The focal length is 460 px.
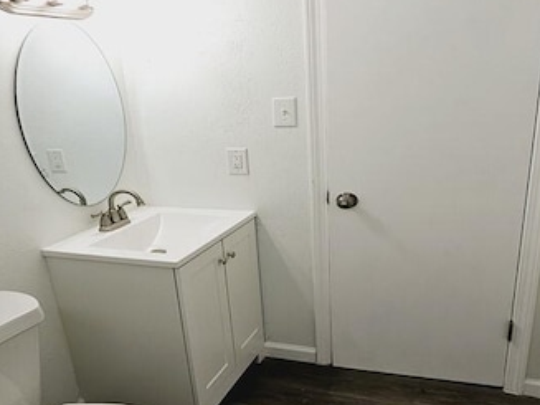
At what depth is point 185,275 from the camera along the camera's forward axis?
157 cm

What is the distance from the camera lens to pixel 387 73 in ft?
5.92

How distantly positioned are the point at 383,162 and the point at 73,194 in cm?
128

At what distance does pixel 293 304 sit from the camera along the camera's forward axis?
222 centimetres

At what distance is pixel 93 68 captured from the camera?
1.89 metres

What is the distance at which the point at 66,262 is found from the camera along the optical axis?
167 cm

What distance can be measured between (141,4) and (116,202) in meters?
0.89

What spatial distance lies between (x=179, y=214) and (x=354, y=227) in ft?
2.59

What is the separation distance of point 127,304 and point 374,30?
53.9 inches

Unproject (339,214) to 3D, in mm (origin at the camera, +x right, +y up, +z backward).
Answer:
(285, -54, -2011)

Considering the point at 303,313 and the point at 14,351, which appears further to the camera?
the point at 303,313

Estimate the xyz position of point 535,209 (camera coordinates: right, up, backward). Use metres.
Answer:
(0.96, -0.03, -1.81)

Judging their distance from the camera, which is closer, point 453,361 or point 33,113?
point 33,113

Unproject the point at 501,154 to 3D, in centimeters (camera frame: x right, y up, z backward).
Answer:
(83, 17, -179)

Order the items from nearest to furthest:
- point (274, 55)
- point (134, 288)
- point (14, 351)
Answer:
point (14, 351) → point (134, 288) → point (274, 55)

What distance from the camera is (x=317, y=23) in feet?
5.99

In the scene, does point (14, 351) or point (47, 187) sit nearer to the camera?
point (14, 351)

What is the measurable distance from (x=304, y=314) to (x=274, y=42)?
124 centimetres

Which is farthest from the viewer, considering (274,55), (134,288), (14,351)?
(274,55)

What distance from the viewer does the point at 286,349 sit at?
7.53ft

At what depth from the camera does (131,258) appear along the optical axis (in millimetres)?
1556

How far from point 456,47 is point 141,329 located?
1.53 meters

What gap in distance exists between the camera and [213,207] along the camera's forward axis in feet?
7.09
